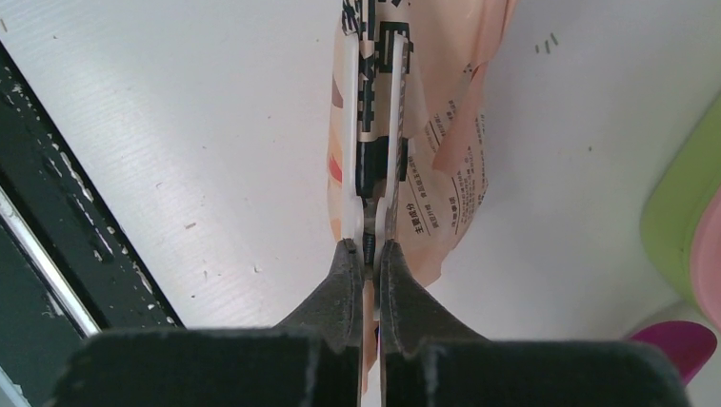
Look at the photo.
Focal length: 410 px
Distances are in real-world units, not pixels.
The distance from the point at x=250, y=239 to the point at x=542, y=94 is 0.262m.
The distance from the point at x=559, y=118 to the point at x=67, y=10 is 0.375m.
The distance from the point at x=82, y=48 to the point at x=33, y=19 is 0.034m.
The point at x=542, y=94 is at a depth of 0.329m.
From the look of it, the point at x=33, y=19 is 0.287m from the camera.
Along the camera's viewing axis, the point at x=67, y=10 is 0.288m out.
